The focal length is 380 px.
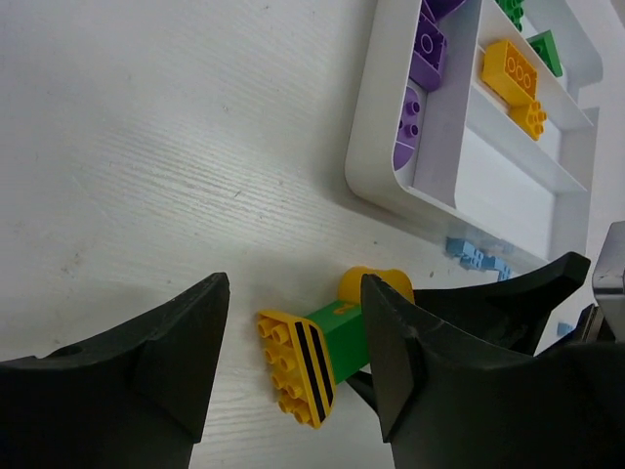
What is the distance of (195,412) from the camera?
0.11 metres

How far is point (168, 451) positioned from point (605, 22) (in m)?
0.75

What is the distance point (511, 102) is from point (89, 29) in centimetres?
35.3

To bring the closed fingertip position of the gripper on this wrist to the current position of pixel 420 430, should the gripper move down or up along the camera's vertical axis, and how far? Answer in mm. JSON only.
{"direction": "down", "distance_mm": 22}

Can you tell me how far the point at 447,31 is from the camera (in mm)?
297

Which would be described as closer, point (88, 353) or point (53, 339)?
point (88, 353)

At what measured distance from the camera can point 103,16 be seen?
6.58 inches

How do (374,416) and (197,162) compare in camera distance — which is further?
(374,416)

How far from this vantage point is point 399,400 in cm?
9.2

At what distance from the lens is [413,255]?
296mm

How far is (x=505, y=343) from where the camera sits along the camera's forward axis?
22.9cm

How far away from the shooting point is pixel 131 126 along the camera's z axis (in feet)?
0.57

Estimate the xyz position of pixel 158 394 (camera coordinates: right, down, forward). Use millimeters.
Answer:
(-34, 33, 82)

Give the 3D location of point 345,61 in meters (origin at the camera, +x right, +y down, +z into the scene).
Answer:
(0.020, -0.119, 0.252)

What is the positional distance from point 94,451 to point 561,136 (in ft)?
1.78

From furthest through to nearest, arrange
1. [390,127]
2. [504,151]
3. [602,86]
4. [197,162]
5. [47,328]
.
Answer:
[602,86] → [504,151] → [390,127] → [197,162] → [47,328]

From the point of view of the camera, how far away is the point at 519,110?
0.37m

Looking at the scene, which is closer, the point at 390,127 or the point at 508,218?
the point at 390,127

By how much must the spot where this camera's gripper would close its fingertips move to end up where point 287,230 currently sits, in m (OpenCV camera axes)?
(-0.010, -0.022, 0.077)

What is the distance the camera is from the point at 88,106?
0.539 feet

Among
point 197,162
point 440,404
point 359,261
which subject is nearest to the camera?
point 440,404

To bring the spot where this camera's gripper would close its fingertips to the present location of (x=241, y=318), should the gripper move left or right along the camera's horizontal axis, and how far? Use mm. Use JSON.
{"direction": "left", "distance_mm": 34}

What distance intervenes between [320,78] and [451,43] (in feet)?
0.41

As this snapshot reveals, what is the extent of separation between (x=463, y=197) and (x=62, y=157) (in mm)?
292

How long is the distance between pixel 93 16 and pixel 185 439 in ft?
0.57

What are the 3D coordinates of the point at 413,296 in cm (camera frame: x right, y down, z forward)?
(6.4, 3.7, 24.7)

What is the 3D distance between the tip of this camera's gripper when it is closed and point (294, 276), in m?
0.08
